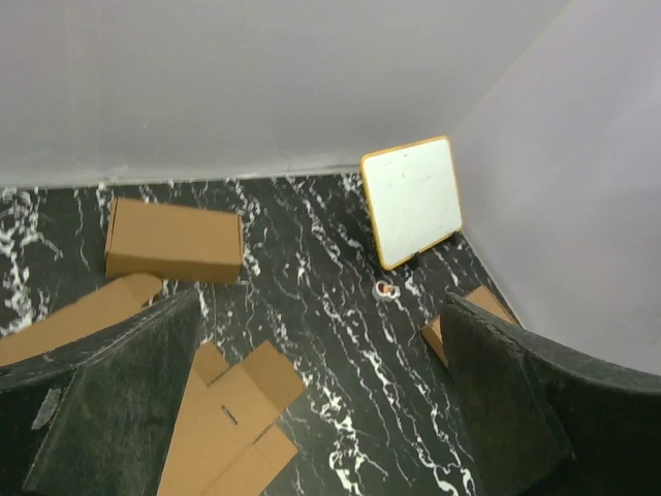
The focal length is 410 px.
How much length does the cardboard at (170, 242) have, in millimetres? It's 180 mm long.
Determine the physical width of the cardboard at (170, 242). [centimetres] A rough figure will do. Something like 11 cm.
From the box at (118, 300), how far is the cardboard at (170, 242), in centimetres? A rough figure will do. Around 10 cm, point to point.
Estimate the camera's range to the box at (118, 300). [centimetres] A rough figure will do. It's roughly 53 cm from the lens.
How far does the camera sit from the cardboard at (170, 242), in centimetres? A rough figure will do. The camera is 56 cm from the cardboard at (170, 242).
